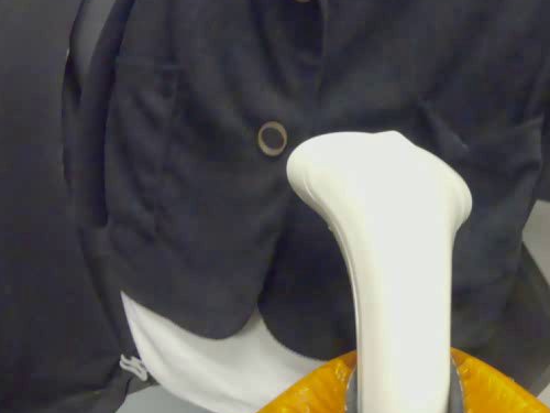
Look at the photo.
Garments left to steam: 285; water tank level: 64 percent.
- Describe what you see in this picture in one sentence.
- A smooth white handheld device, with orange gripper parts at the bottom edge, is in front of a dark buttoned jacket with white fabric showing beneath its hem.
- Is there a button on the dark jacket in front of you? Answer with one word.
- Yes
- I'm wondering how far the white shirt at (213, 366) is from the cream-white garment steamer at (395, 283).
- approx. 27.2 cm
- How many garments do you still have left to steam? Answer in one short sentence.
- There are 285 garments left to steam.
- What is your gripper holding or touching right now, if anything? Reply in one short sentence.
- The gripper appears to be holding a smooth white device that looks like a handheld garment steamer.
